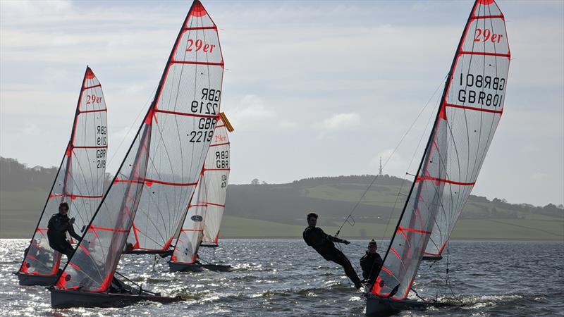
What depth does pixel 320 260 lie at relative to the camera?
197 feet

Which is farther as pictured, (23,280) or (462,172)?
(23,280)

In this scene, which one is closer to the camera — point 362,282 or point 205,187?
point 362,282

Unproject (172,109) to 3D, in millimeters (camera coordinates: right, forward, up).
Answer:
(-3205, 24219, 1432)

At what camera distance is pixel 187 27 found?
24578mm

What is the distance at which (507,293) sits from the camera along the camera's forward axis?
29578 millimetres

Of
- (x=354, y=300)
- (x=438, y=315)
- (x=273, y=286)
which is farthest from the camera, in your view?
(x=273, y=286)

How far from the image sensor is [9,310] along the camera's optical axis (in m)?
22.7

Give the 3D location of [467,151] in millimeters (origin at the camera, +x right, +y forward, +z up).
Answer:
(5014, 22359, 200)

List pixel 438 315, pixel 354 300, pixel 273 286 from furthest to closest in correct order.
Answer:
pixel 273 286 → pixel 354 300 → pixel 438 315

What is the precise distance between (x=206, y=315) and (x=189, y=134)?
546cm

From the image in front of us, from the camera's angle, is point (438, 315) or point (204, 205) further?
point (204, 205)

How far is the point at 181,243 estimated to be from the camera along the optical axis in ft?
130

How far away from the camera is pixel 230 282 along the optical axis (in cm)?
3384

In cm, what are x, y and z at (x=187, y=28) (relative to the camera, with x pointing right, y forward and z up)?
(-281, 2458, 386)

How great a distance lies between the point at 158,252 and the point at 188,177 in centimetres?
239

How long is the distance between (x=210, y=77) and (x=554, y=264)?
40995 mm

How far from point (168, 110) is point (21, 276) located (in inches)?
385

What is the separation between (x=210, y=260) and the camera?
56281 millimetres

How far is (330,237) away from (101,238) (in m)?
6.46

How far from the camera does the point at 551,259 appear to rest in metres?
69.4

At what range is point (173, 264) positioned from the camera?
3909cm

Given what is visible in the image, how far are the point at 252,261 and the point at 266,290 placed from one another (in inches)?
1011
